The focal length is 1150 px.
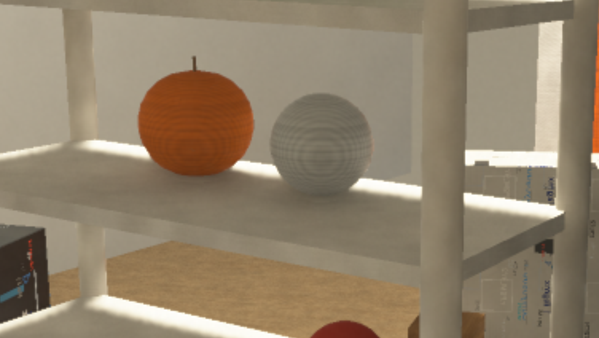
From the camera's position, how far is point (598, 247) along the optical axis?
0.796 m

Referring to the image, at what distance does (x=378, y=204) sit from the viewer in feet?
2.396

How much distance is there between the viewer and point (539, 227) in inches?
26.64

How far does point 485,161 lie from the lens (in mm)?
808

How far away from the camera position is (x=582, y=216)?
0.705m

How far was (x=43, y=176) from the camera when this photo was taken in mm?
826
